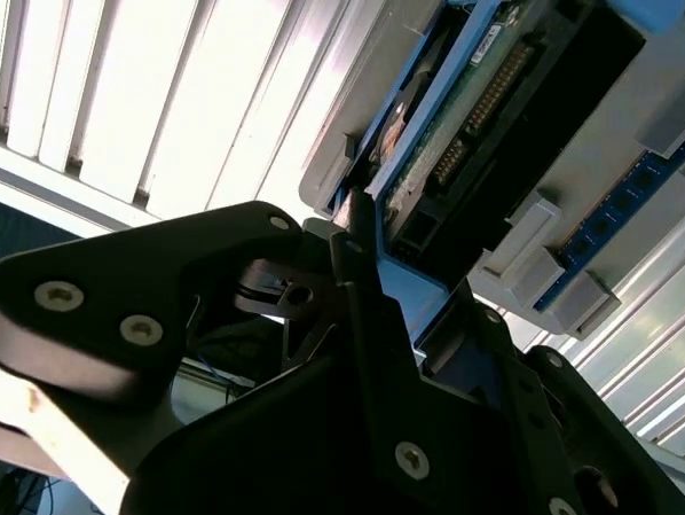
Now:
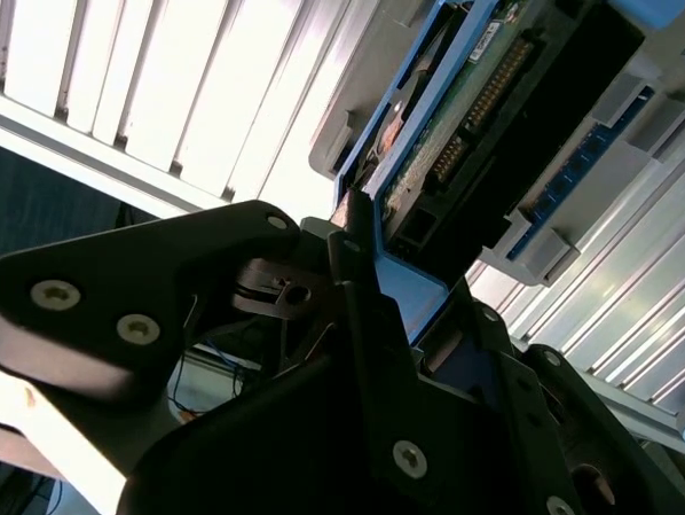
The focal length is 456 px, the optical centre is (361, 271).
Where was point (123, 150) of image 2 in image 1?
[76, 177]
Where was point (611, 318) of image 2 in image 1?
[648, 368]
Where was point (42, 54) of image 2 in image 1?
out of view
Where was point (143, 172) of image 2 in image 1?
[100, 203]
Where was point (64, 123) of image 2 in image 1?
[4, 145]
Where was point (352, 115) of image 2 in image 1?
[350, 139]
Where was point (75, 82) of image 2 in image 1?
[14, 94]
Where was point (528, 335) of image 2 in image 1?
hidden
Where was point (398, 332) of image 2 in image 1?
on the gripper
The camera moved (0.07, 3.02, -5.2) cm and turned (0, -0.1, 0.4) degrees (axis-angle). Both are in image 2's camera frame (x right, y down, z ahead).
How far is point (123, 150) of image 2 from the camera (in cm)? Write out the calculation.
Same point in image 1: (76, 177)
Lens distortion: small
Corrected for the turn = (76, 177) rotated by (0, 0.1, -0.4) degrees = (76, 179)
Disparity in x = 76 − 123 = -47 px
Pixels from centre = 76 − 361 = -285 px
Depth = (focal length × move right − pixels from centre × move ahead) / disparity = (456 × 0.07 − (-285) × (-5.2)) / (-47) = (31.92 − 1482) / (-47) = -1450.08 / (-47) = 30.9 cm
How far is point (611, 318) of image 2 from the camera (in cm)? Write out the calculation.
Same point in image 1: (648, 368)
Lens distortion: small
Corrected for the turn = (648, 368) rotated by (0, 0.1, -0.4) degrees = (650, 366)
Disparity in y = 366 − 318 = 48 px
Pixels from centre = 366 − 271 = 95 px
Depth = (focal length × move down − pixels from centre × move ahead) / disparity = (456 × 3.02 − 95 × (-5.2)) / 48 = (1377.12 − (-494)) / 48 = 1871.12 / 48 = 39.0 cm
